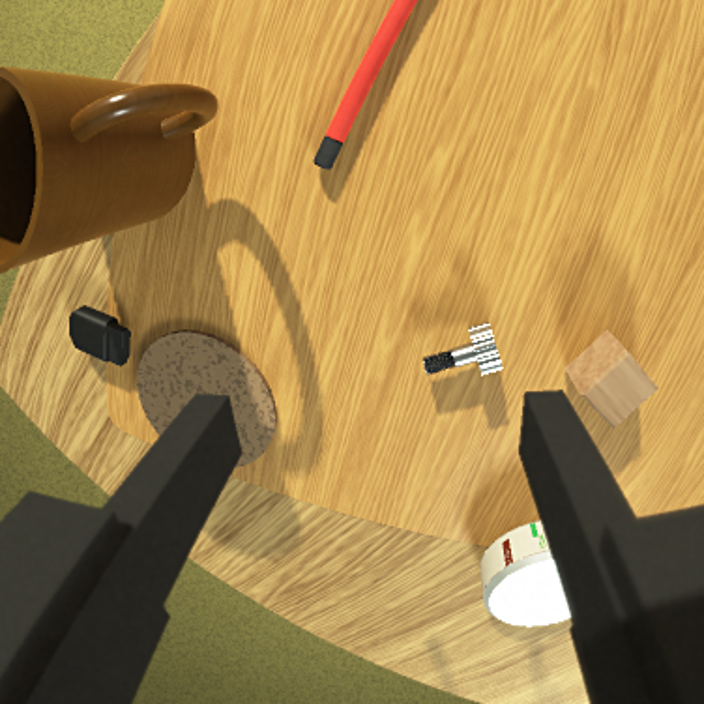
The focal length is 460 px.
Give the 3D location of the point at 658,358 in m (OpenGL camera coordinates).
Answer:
(0.165, -0.007, -0.210)

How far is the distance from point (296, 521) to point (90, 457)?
0.165 metres

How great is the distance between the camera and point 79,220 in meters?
0.143

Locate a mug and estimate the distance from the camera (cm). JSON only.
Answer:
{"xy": [70, 161], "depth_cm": 12.3}

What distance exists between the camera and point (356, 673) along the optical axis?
69.05 inches

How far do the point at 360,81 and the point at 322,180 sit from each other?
49 millimetres

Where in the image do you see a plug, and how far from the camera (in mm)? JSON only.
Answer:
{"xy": [100, 336], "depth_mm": 242}

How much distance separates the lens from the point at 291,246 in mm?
218

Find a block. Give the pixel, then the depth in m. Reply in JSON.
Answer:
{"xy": [611, 379], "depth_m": 0.188}

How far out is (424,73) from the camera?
0.574 feet

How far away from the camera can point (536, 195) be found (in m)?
0.189

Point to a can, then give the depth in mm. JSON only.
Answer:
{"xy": [523, 579], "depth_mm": 244}

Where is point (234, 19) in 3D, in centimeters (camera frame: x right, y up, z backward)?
(-6.2, 15.6, -17.5)

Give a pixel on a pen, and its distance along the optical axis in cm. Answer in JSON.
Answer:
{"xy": [382, 44], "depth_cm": 16.4}

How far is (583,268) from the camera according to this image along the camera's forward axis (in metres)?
0.199

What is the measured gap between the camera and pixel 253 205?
0.212 m

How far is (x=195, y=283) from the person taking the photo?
0.769 ft

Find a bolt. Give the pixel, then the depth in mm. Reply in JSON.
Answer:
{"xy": [469, 352], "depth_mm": 209}

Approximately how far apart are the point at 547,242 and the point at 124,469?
0.314 m
